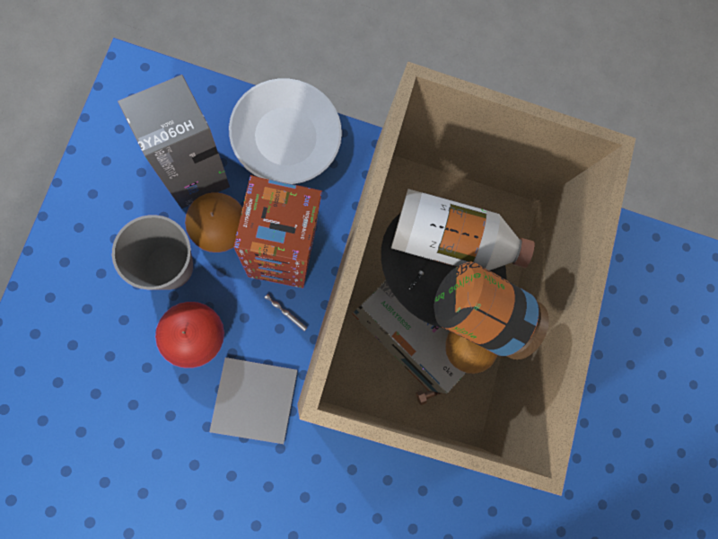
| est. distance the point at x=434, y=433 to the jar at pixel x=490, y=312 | 276 millimetres |
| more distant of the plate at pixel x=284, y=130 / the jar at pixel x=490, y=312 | the plate |
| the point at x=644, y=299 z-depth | 828 millimetres |
